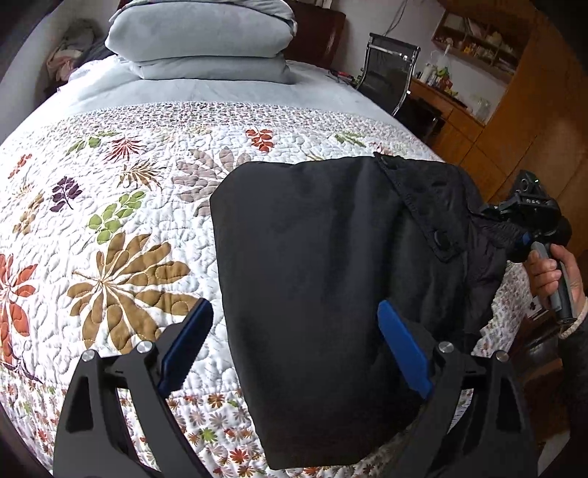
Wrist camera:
### Point to the floral quilt, then give the depth in millimetres.
[128, 228], 206 mm

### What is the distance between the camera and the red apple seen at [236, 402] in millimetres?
Not in the image

